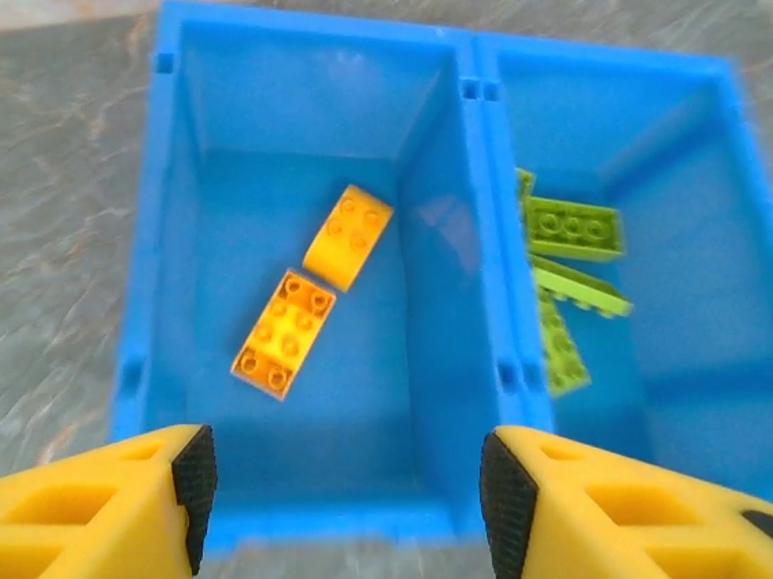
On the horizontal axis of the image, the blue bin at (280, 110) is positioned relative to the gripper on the left.
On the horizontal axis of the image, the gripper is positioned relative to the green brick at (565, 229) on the left.
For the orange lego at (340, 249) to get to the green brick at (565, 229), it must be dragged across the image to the right.
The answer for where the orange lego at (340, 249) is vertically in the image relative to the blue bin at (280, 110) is down.
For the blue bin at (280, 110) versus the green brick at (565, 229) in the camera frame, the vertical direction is up.
